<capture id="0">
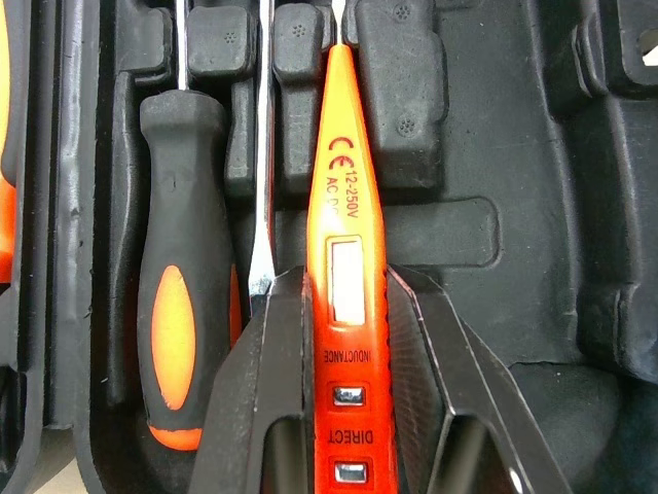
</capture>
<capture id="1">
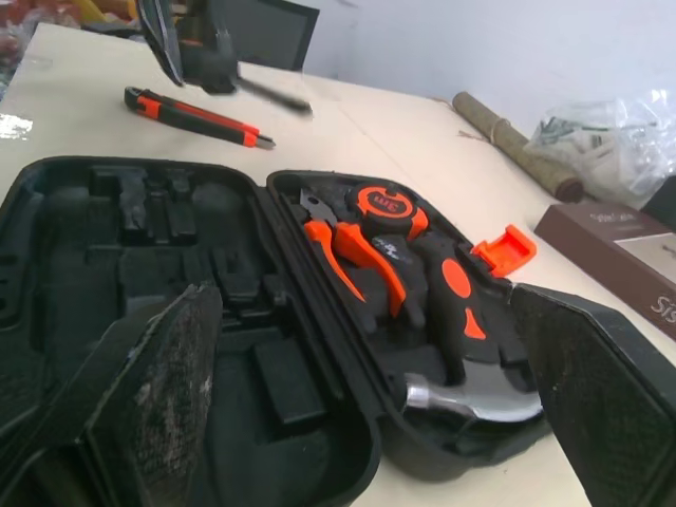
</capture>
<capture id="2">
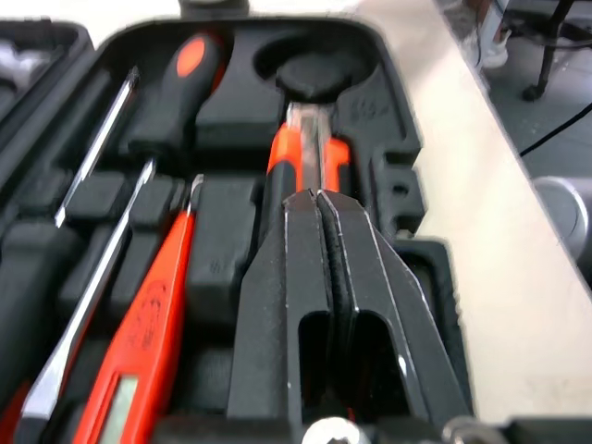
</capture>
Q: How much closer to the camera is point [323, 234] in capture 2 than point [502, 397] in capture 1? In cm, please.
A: 13.2 cm
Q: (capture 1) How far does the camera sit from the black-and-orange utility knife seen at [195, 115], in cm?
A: ~42.5 cm
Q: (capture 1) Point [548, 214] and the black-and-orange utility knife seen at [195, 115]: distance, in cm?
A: ~39.3 cm
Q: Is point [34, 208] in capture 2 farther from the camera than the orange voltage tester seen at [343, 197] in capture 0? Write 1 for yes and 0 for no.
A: 1
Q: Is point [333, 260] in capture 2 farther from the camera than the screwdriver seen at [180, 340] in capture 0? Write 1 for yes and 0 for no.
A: 0
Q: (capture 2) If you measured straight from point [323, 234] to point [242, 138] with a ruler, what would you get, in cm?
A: ~7.9 cm
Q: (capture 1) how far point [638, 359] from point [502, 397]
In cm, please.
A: ~16.4 cm
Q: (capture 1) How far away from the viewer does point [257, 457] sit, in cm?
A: ~16.8 cm
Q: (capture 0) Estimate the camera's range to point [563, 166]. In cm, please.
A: ~10.6 cm
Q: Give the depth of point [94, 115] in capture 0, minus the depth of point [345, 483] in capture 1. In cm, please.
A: -5.7 cm
